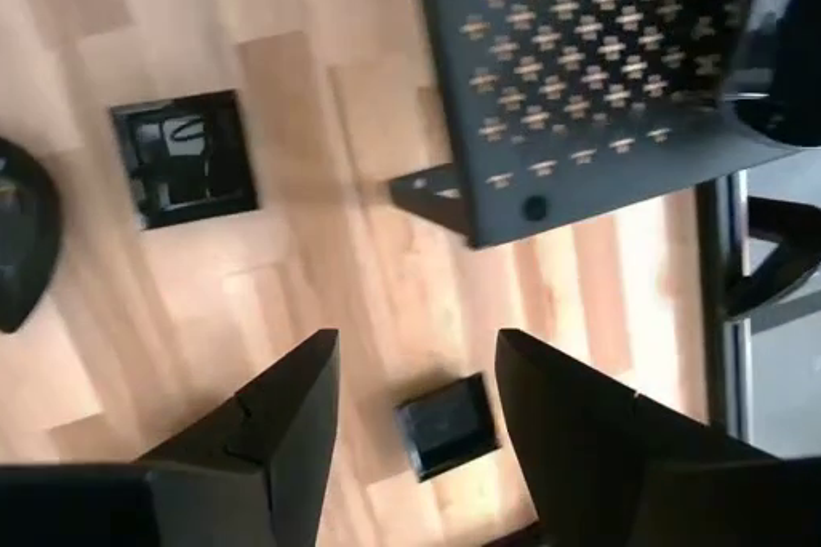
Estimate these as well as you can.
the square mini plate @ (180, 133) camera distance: 0.26m
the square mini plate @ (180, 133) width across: 0.06m
